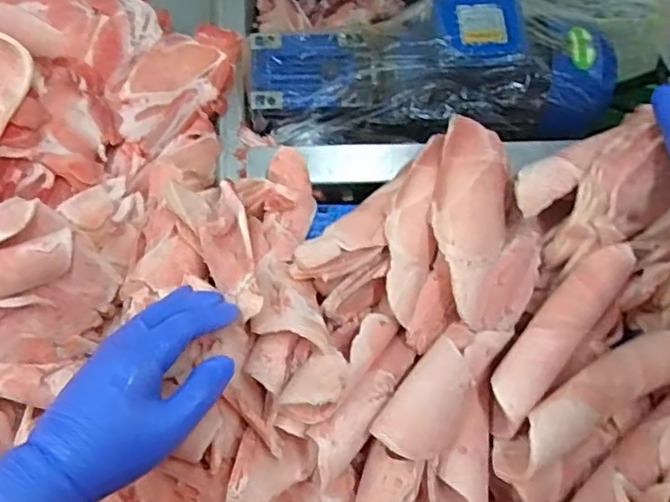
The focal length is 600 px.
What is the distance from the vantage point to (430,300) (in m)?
0.53

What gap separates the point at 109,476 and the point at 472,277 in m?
0.31

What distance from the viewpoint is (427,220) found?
52.6 centimetres

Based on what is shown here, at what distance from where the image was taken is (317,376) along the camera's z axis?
17.71 inches

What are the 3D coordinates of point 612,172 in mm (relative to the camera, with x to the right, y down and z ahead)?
(230, -66, 523)

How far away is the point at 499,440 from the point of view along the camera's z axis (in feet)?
1.67

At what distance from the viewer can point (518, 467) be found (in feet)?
1.57

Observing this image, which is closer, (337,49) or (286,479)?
(286,479)

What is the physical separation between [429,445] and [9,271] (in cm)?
36.7

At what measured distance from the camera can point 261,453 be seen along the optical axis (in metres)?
0.48

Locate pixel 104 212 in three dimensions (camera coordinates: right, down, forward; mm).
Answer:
(-227, -37, 566)

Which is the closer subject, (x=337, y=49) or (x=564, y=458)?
(x=564, y=458)

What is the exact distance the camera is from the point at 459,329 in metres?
0.50

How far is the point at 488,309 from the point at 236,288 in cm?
21.5

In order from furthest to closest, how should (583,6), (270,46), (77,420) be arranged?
1. (583,6)
2. (270,46)
3. (77,420)

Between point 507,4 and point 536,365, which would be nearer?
point 536,365

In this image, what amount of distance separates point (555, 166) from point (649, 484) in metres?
0.26

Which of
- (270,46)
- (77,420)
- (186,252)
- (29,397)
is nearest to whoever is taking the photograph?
(77,420)

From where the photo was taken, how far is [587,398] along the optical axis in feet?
1.59

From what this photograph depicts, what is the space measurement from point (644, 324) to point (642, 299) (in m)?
0.04

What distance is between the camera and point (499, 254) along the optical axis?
1.726 feet

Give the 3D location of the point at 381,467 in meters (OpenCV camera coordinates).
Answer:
(0.035, 0.171, 0.478)

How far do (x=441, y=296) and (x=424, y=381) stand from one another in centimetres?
8.3
